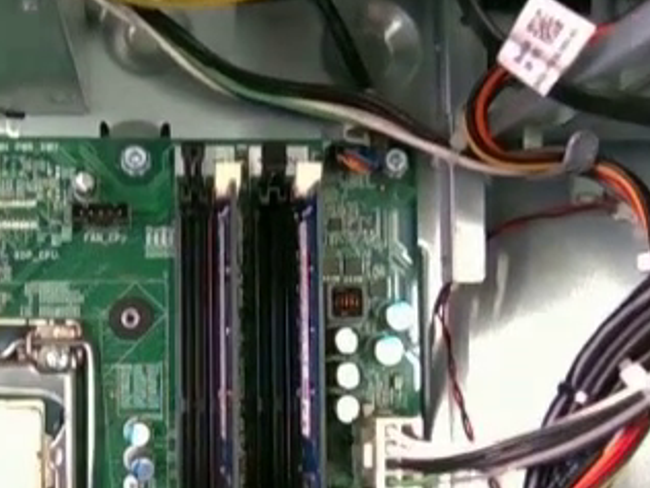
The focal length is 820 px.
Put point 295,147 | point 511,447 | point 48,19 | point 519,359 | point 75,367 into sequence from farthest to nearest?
point 519,359
point 295,147
point 75,367
point 511,447
point 48,19

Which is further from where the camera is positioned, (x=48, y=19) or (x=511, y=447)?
(x=511, y=447)

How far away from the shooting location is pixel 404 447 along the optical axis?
201mm

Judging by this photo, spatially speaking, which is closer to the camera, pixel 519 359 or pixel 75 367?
pixel 75 367

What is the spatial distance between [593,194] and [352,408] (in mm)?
105

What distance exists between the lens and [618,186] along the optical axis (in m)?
0.221

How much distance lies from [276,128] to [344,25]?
3.8 cm

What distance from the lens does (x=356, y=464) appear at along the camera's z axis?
0.215 meters

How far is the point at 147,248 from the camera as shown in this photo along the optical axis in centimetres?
22.1

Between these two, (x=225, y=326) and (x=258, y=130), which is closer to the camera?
(x=225, y=326)

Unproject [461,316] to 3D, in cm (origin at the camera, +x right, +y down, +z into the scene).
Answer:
(4.0, 2.2, 25.2)

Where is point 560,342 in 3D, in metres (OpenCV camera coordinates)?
(0.071, 0.031, 0.260)

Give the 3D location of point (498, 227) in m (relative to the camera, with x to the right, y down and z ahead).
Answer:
(0.051, -0.004, 0.255)

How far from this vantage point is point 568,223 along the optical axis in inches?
10.43

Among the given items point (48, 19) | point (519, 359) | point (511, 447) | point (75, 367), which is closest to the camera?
point (48, 19)

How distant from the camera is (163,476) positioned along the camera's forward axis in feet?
0.701

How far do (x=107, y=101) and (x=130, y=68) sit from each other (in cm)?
1.2

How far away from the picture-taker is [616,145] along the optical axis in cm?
27.0

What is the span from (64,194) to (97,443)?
0.225 feet

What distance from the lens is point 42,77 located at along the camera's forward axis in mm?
199

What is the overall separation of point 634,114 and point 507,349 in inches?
3.73

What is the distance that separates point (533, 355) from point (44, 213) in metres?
0.151

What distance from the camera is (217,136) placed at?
0.238 metres
